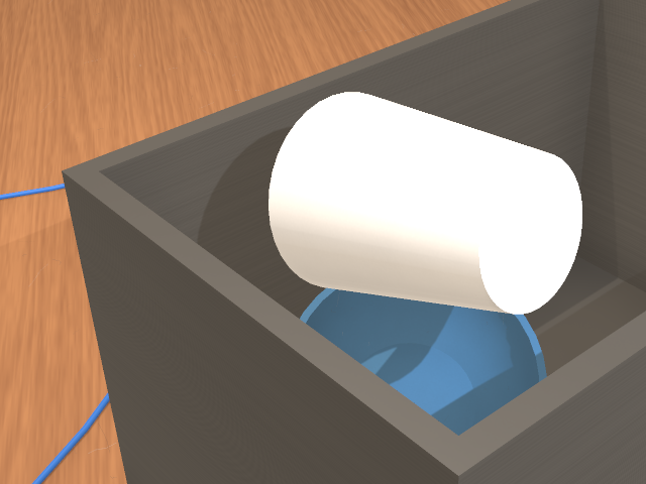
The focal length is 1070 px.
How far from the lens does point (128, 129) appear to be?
78.2cm

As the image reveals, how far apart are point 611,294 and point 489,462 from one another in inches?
13.62

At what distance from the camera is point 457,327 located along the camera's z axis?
43.4cm

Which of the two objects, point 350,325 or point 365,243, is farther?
point 350,325

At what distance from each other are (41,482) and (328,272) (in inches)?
7.81

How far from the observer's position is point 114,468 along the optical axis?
499mm

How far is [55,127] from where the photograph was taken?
79.0 centimetres

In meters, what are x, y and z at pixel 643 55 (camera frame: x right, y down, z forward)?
(0.158, -0.092, 0.525)

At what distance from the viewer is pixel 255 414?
33.4cm

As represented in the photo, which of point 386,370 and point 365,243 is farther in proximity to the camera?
point 386,370

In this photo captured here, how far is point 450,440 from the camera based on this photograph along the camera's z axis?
0.867 ft

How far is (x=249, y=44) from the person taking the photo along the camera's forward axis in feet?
2.958

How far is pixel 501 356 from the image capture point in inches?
16.67

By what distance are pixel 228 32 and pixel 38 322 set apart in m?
0.407

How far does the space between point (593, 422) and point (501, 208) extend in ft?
0.239

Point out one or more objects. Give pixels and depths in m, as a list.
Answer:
- cup [422, 208]: 0.336 m

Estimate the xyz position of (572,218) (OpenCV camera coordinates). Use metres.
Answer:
(0.083, -0.008, 0.352)
